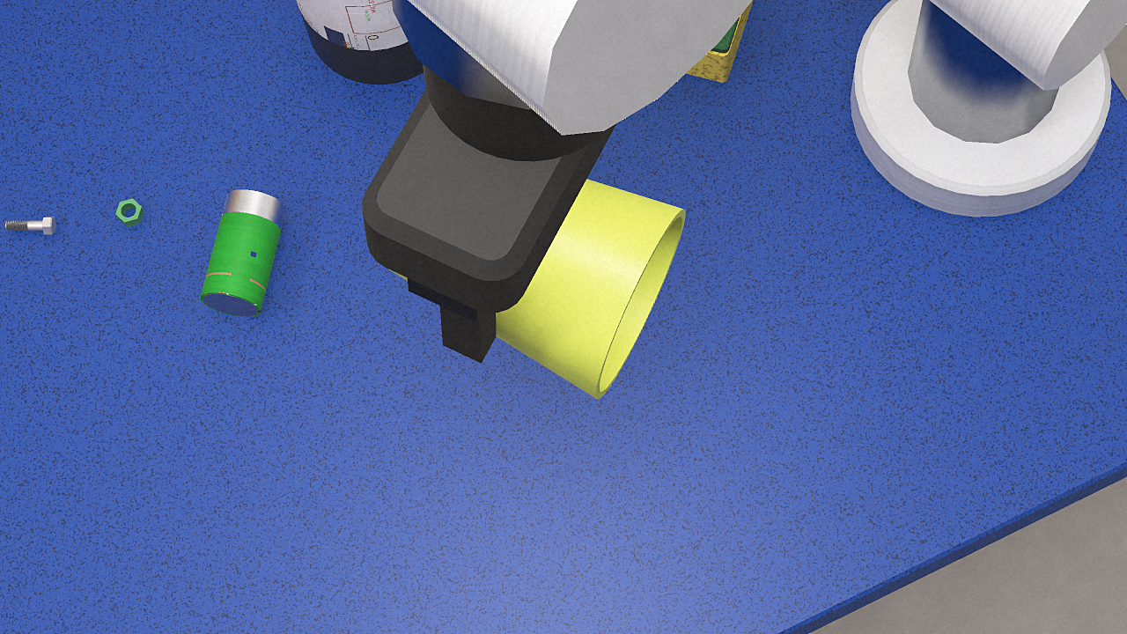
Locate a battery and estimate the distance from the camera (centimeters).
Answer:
(243, 253), 110.8 centimeters

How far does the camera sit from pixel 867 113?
1117mm

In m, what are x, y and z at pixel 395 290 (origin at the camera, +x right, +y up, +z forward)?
(-0.091, 0.015, 1.131)

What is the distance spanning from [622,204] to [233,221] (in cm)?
41.5

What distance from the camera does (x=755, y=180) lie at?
1.14m

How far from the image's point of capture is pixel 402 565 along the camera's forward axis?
42.28 inches

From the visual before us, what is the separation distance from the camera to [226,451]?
1102 millimetres

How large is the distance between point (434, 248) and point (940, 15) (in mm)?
469

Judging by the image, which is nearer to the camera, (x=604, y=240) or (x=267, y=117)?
(x=604, y=240)

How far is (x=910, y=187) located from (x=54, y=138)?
1.565 ft

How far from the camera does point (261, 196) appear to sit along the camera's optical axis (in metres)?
1.12

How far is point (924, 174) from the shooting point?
3.617 feet

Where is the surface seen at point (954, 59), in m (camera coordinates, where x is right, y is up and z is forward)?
(0.195, 0.128, 1.039)

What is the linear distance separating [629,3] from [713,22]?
0.187 ft

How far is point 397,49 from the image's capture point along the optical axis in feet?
3.75

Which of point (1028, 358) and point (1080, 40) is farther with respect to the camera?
point (1028, 358)

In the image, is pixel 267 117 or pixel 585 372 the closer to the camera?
pixel 585 372

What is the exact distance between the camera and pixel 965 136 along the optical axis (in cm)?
110.1
